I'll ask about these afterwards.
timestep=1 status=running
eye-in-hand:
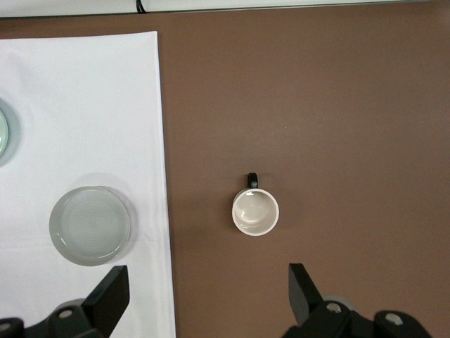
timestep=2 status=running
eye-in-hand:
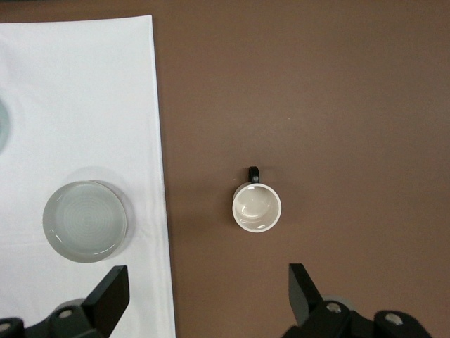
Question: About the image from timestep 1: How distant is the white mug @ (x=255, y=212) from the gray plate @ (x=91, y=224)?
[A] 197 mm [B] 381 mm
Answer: [B] 381 mm

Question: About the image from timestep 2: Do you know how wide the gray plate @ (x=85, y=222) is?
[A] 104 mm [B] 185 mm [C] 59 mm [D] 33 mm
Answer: [B] 185 mm

